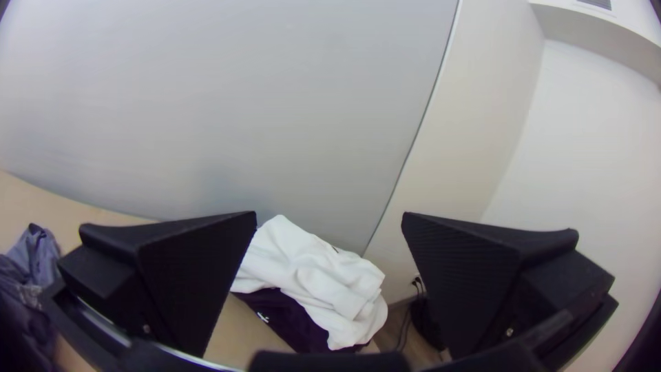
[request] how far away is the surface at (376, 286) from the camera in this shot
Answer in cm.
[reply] Depth: 36 centimetres.
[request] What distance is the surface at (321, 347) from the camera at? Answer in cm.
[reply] About 26 centimetres from the camera.
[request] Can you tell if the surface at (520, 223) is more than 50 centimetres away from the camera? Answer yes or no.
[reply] yes
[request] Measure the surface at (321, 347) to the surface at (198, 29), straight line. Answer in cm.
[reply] 61 centimetres or so.
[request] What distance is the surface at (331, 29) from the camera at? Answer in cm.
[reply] Depth: 49 centimetres.
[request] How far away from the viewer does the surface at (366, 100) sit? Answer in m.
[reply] Roughly 0.61 metres from the viewpoint.
